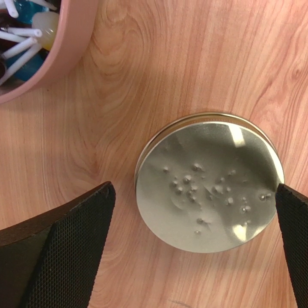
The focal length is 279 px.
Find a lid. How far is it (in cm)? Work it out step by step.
Position in the image: (208, 173)
Edges: (135, 188), (284, 176)
Apparent span = sqrt((284 - 135)**2 + (188 - 176)**2) = 149 px
True span ~ 8.1 cm
Depth = focal length * true span / apparent span = 279 * 8.1 / 149 = 15.2 cm
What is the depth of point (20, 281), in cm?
7.0
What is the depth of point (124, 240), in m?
0.175
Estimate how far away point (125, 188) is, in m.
0.161
